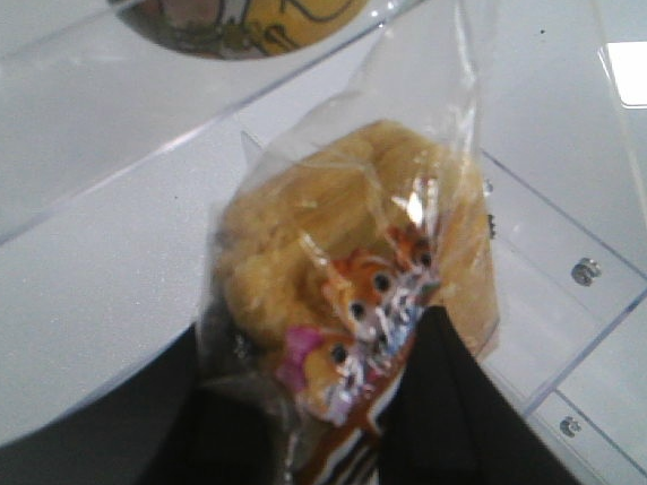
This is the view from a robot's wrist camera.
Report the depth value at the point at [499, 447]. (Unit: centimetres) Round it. About 8 centimetres.
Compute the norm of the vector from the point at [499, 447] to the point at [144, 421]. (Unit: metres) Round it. About 0.05 metres.
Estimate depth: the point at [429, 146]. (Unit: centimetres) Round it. About 12 centimetres.
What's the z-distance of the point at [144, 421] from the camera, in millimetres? About 75 millimetres.
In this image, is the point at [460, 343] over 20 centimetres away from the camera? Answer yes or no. No.
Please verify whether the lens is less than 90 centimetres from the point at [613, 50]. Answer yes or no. Yes.
